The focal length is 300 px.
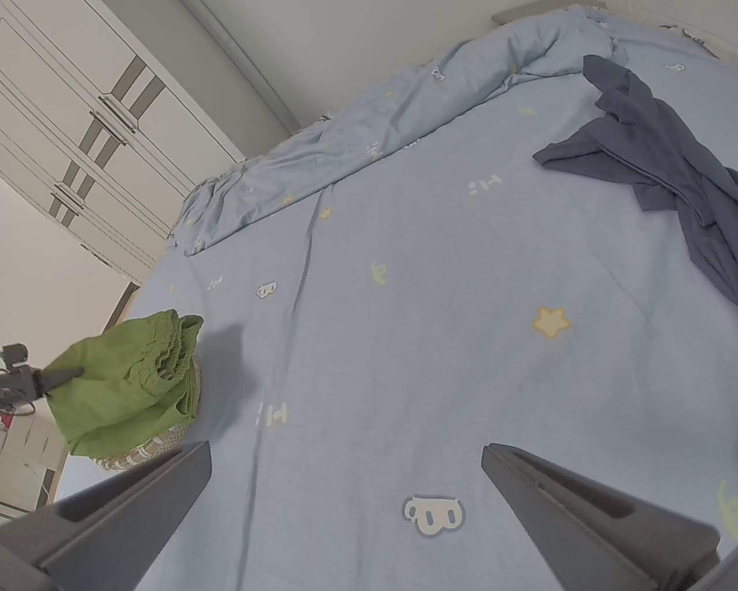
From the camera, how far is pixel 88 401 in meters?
0.30

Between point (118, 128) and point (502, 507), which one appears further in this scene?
point (118, 128)

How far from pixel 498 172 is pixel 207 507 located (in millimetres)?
626

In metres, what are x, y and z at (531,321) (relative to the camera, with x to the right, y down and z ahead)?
(0.159, 0.024, 0.274)

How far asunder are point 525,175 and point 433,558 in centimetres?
46.0

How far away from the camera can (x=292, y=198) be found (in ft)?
2.29

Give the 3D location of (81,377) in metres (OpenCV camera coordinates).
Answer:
(-0.438, 0.123, 0.325)

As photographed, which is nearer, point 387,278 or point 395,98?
point 387,278

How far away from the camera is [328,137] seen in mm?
705

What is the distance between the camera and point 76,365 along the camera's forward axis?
1.104 ft

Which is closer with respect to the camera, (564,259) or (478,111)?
(564,259)

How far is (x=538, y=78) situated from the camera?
0.53 m

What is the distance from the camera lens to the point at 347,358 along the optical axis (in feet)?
1.16

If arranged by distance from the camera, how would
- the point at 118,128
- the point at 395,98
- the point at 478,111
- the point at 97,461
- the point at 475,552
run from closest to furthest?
the point at 475,552, the point at 97,461, the point at 478,111, the point at 395,98, the point at 118,128

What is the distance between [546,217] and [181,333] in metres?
0.54

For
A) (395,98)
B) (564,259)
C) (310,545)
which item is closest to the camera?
(310,545)

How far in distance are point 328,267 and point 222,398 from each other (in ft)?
0.87

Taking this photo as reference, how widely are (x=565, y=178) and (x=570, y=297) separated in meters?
0.19

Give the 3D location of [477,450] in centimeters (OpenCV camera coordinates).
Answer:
(9.4, 13.0, 23.0)

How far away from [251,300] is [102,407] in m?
0.31

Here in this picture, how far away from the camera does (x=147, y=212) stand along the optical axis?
4.596 feet

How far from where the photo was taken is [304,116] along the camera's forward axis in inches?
58.63

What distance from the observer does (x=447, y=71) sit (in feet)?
1.89
